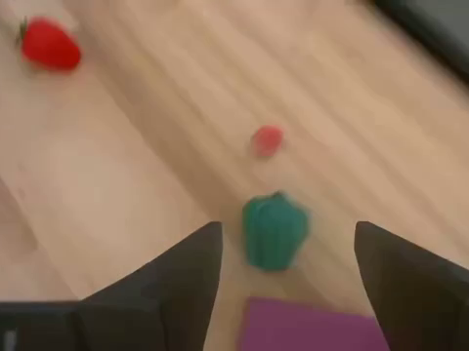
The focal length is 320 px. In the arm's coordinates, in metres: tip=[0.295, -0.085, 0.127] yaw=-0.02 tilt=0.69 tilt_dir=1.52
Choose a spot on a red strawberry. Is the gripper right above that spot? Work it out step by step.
Red strawberry: pixel (52, 50)
Going straight down, the gripper lands at: (273, 258)
Error right in the image ≈ -0.188 m
Error up in the image ≈ 0.169 m
Image right, in the arm's axes = (cos(yaw), sin(yaw)) = (cos(-0.02), sin(-0.02)) = (1.000, -0.020)
Image up, in the arm's axes = (-sin(yaw), cos(yaw)) = (0.020, 1.000)
Move = error right · image right + error up · image up = -0.188 · (1.000, -0.020) + 0.169 · (0.020, 1.000) = (-0.185, 0.173) m
Target = tip + move = (0.295, -0.085) + (-0.185, 0.173) = (0.110, 0.088) m
Length of the move = √((-0.185)² + 0.173²) = 0.253 m
Lined up (within 0.02 m)? 0.253 ≥ 0.02, so no
